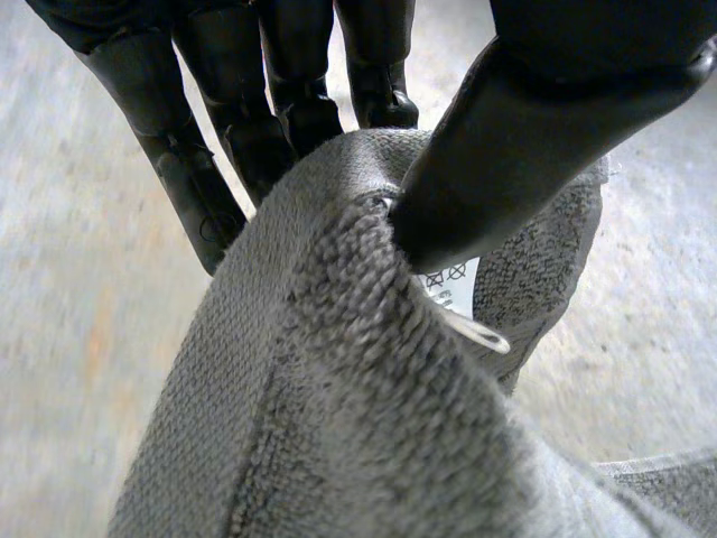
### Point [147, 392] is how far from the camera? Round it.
0.44 metres from the camera.

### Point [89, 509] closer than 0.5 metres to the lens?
Yes.

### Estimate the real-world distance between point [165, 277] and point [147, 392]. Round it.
~0.13 metres

